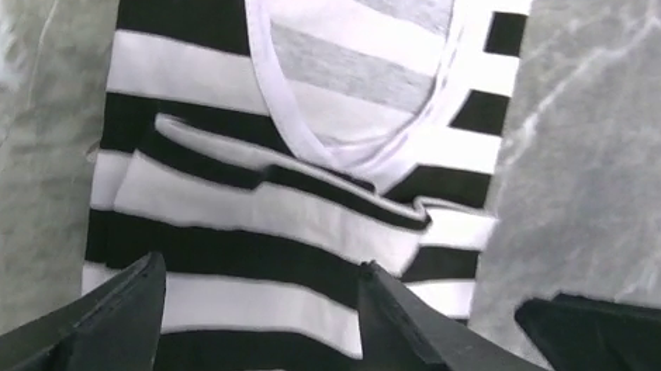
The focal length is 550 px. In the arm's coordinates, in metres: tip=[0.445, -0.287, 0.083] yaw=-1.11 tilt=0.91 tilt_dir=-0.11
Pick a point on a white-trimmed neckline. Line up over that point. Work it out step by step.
White-trimmed neckline: pixel (386, 160)
Spot straight below the gripper: (191, 242)
Gap right in the picture ≈ 0.098 m
Gap up in the picture ≈ 0.024 m
Picture right, in the arm's axes = (cos(yaw), sin(yaw)) = (cos(-1.11), sin(-1.11)) = (0.445, -0.896)
Picture up, in the arm's axes = (-sin(yaw), cos(yaw)) = (0.896, 0.445)
Move = gap right · picture right + gap up · picture up = 0.098 · (0.445, -0.896) + 0.024 · (0.896, 0.445) = (0.065, -0.077) m
Goal = tip + move = (0.445, -0.287) + (0.065, -0.077) = (0.510, -0.364) m
Distance to move = √(0.065² + (-0.077)²) = 0.101 m
Lined up to begin with (within 0.02 m)? 0.101 ≥ 0.02, so no
